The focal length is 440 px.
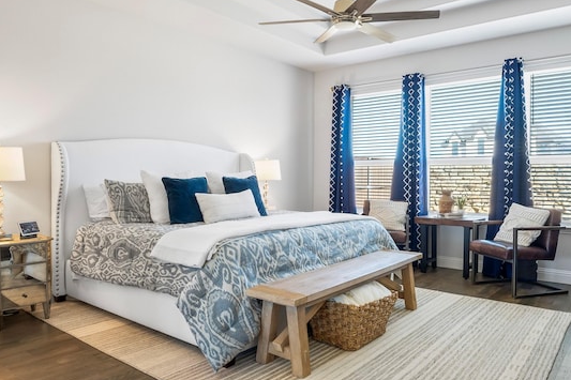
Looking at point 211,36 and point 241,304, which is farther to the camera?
point 211,36

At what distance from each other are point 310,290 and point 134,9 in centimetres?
329

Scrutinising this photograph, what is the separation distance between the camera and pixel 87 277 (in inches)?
140

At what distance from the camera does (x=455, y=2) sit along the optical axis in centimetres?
426

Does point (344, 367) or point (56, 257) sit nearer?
point (344, 367)

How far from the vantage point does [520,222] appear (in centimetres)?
431

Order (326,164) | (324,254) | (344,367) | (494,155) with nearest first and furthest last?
(344,367)
(324,254)
(494,155)
(326,164)

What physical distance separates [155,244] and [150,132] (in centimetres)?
198

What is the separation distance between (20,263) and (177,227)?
3.69 ft

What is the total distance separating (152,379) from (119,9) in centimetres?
343

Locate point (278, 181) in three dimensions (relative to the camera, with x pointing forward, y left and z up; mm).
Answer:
(6137, 99, 120)

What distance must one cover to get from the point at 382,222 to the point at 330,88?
223cm

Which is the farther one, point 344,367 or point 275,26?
point 275,26

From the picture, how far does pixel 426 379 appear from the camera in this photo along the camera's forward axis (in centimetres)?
235

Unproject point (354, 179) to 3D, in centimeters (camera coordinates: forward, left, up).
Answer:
(614, -97, 15)

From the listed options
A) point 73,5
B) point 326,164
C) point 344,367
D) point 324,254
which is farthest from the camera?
point 326,164

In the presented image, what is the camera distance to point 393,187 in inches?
220

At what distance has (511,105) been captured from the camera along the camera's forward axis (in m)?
4.67

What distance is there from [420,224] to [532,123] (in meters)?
1.65

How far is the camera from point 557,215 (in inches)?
163

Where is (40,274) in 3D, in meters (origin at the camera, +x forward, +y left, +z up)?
(3.36, 1.81, -0.63)

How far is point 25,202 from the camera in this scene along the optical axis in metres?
3.72

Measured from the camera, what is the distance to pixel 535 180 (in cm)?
467
